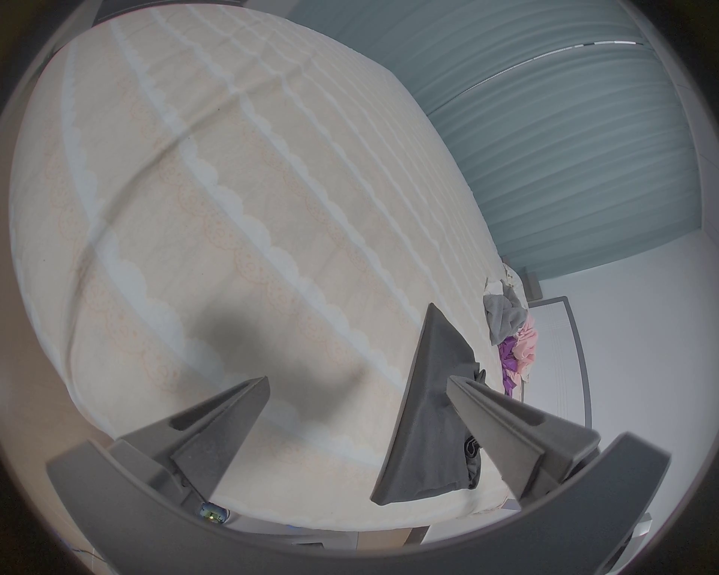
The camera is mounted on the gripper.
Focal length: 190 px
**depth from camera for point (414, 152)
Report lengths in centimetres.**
39.5 centimetres

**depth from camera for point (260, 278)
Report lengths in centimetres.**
11.5 centimetres

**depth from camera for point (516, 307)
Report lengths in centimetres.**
47.2 centimetres

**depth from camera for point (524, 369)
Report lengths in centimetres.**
52.2 centimetres

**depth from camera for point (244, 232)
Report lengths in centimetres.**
11.3 centimetres

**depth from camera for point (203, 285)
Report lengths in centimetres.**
9.0 centimetres

